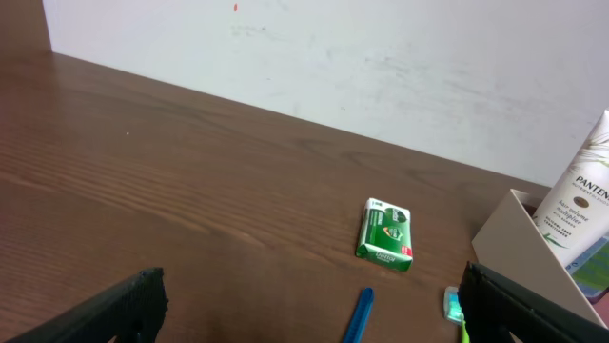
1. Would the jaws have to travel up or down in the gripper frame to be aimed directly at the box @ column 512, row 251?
Down
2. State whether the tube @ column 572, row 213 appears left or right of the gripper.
Right
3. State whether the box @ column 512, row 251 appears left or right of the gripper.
Right
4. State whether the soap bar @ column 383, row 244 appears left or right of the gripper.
Right
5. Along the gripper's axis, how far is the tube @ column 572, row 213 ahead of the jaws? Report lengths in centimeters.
17.7 centimeters
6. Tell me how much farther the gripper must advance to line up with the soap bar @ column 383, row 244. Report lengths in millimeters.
193 millimeters
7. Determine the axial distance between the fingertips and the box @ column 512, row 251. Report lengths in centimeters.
18.5 centimeters
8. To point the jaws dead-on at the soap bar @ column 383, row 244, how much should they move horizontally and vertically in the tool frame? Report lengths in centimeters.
Right by 8.3 centimeters; down by 14.3 centimeters
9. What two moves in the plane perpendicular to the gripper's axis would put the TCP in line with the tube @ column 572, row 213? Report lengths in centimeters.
Right by 25.6 centimeters; down by 9.3 centimeters
